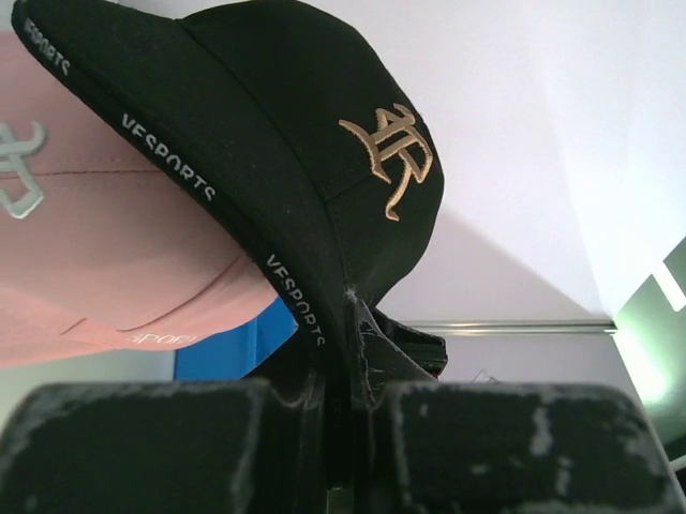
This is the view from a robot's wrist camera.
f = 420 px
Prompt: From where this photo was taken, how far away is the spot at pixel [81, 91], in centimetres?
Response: 8.6 cm.

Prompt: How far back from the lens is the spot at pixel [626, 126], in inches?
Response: 24.7 in.

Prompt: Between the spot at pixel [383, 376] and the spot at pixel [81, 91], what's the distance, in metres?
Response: 0.085 m.

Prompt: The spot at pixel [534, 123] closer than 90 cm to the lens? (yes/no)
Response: Yes.

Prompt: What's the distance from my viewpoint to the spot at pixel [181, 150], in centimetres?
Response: 8.9 cm.

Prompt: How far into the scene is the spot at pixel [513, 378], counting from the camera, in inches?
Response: 38.5 in.

